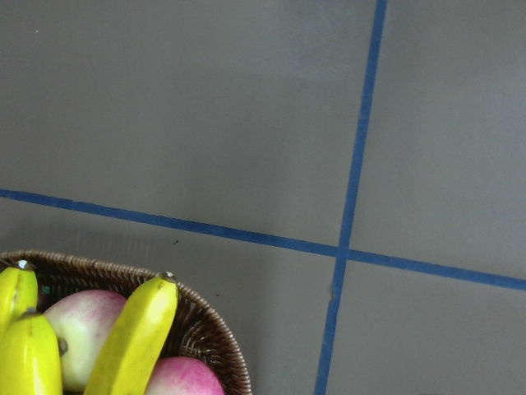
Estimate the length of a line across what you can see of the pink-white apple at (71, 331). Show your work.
True size ≈ 4.6 cm
Edge pixels: (49, 321), (101, 346)
Size in the image = √((101 − 49)² + (346 − 321)²) = 58 px
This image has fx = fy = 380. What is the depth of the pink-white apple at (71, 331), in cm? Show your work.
Depth = focal length × true size ÷ size in the image = 380 × 4.6 ÷ 58 = 30.1 cm
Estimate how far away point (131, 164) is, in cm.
37.9
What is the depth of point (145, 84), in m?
0.38
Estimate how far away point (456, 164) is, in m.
0.36
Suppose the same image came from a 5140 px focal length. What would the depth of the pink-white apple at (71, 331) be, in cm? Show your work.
Depth = focal length × true size ÷ size in the image = 5140 × 4.6 ÷ 58 = 407.7 cm
